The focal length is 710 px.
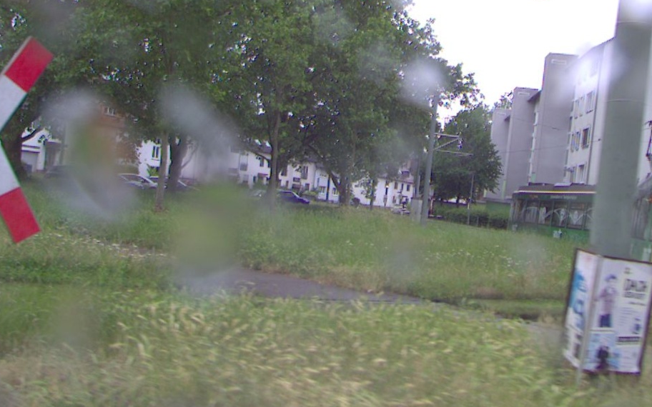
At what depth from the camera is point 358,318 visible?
609cm

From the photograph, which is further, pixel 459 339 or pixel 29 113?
pixel 29 113

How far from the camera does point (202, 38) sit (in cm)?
1850

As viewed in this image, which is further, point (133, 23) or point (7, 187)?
point (133, 23)

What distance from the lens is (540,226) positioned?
36.6 meters

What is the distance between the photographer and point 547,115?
58989 mm

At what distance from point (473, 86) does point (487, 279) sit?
32821 millimetres

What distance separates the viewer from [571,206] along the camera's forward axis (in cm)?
3331

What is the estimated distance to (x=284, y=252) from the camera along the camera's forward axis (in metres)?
13.2

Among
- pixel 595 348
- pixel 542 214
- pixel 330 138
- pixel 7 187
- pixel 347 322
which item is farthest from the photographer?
pixel 330 138

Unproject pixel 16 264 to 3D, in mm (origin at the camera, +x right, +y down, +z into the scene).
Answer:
(-3781, 726, 8829)

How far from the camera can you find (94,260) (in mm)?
9530

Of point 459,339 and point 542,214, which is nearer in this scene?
point 459,339

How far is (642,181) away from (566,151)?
185 ft

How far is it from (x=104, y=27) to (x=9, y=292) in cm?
1340

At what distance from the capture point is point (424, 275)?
12218 mm

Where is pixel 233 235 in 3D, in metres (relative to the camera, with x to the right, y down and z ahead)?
(-1.78, 0.60, 13.74)

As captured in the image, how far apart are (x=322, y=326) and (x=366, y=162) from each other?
102 ft

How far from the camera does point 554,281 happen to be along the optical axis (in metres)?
14.4

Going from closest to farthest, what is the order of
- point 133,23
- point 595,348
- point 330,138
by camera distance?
point 595,348
point 133,23
point 330,138

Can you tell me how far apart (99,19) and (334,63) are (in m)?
16.6

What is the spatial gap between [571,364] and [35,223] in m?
4.19

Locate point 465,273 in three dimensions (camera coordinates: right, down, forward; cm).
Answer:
(252, 120, 1258)
